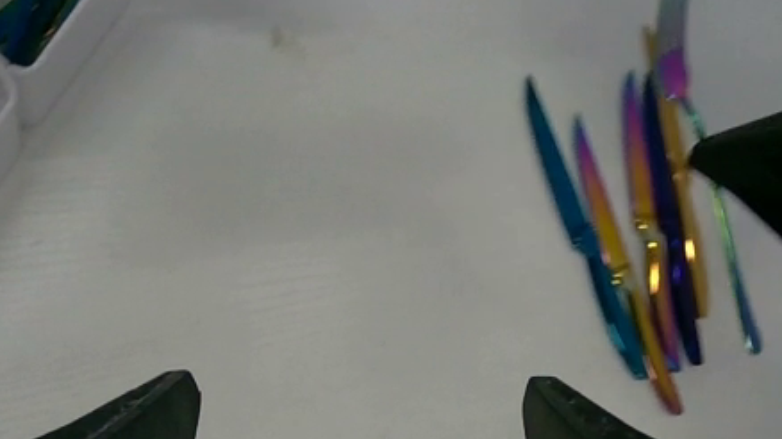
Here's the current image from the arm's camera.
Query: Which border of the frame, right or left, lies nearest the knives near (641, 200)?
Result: Right.
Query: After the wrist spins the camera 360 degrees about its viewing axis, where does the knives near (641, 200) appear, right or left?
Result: Right.
